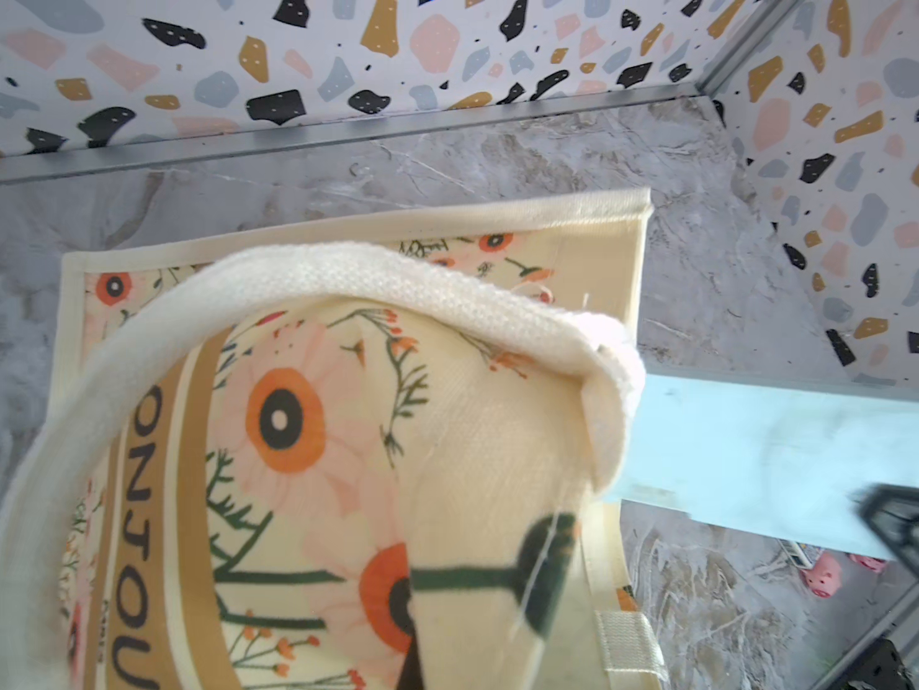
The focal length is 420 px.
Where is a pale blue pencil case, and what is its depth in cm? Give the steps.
Location: (771, 452)
Edge pixels: (769, 536), (800, 389)
Size in pixels = sqrt((800 - 769)^2 + (536 - 389)^2) = 150 px
Actual size: about 5.9 cm
Depth = focal length * actual size / size in pixels = 420 * 5.9 / 150 = 16.5 cm
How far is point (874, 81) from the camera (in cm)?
54.1
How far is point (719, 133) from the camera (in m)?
0.635
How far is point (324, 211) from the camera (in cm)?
41.6
